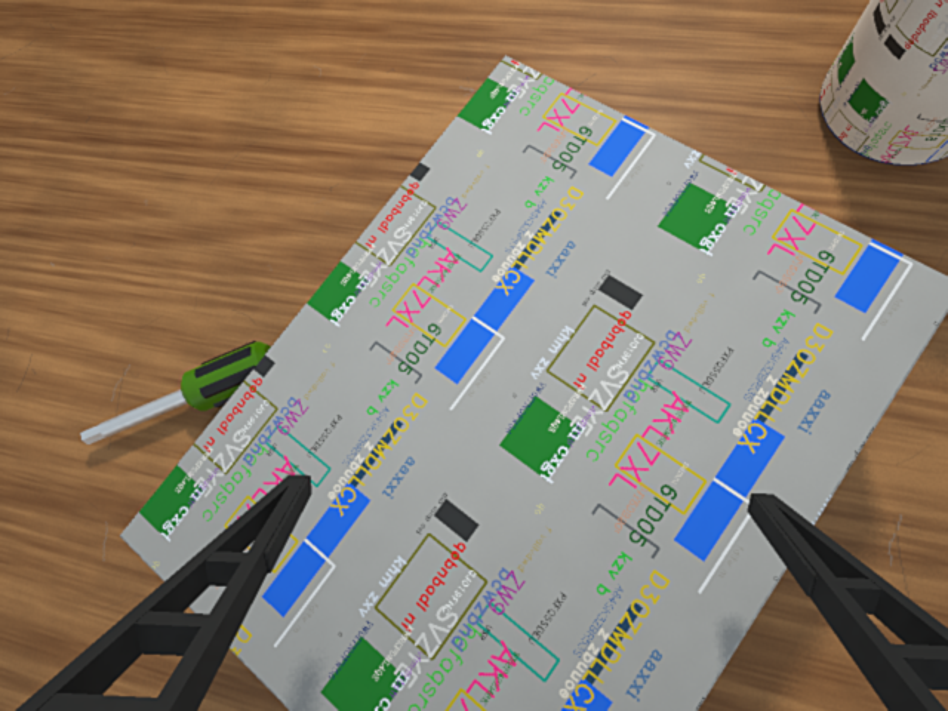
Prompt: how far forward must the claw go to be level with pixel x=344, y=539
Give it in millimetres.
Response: The forward distance from the fingertips along the approach axis to pixel x=344, y=539 is 28 mm.

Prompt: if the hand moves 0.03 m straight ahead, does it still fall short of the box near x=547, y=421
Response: yes

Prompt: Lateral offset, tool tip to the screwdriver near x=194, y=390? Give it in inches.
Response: The off-center distance of the screwdriver near x=194, y=390 from the gripper centerline is 6 in to the left.

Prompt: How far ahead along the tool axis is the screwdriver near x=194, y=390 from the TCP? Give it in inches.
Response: The along-axis distance from the fingertips to the screwdriver near x=194, y=390 works out to 5 in.

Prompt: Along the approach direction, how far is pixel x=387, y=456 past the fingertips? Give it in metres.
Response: Projected onto the approach axis, the distance from the fingertips to pixel x=387, y=456 comes to 0.04 m.

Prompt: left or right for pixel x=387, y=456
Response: Relative to my fingers, pixel x=387, y=456 is on my left.

